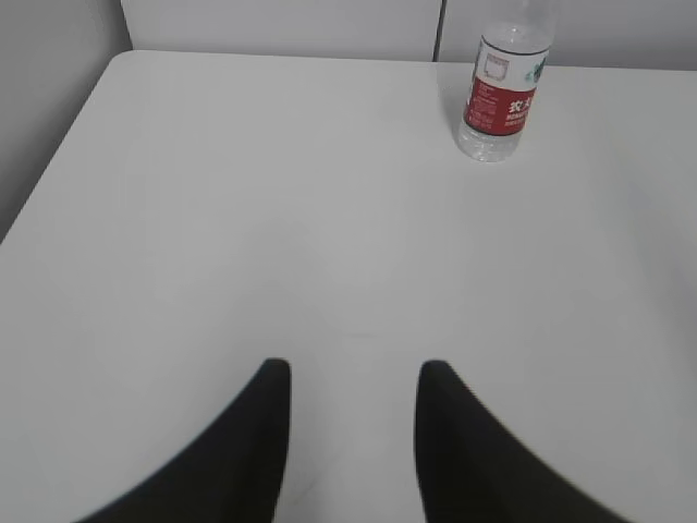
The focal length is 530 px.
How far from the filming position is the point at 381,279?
42.2cm

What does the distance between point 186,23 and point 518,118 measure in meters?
0.43

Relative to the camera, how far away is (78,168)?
508mm

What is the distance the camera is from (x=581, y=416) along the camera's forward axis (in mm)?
346

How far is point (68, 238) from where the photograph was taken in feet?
1.46

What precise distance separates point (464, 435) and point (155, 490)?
0.05 m

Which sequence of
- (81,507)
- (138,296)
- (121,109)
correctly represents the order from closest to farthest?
(81,507)
(138,296)
(121,109)

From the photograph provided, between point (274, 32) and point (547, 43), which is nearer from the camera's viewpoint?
point (547, 43)

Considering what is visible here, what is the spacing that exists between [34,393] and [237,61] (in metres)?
0.46

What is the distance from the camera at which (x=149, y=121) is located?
56.5cm

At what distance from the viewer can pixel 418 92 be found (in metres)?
0.62

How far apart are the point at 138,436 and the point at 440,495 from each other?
0.28m

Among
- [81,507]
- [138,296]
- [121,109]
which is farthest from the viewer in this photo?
[121,109]

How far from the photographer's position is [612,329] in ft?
1.30

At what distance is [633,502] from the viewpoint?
31.0cm

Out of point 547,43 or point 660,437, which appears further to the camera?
point 547,43

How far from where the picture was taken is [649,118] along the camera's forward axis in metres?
0.60

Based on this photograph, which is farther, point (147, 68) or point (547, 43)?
point (147, 68)

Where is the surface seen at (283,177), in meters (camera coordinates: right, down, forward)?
(-0.065, -0.066, 0.508)

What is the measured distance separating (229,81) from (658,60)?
0.55 meters

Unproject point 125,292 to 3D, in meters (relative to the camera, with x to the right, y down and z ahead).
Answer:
(-0.171, 0.035, 0.406)

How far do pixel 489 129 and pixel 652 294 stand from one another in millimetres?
200

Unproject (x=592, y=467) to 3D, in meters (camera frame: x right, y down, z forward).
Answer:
(0.145, 0.133, 0.323)
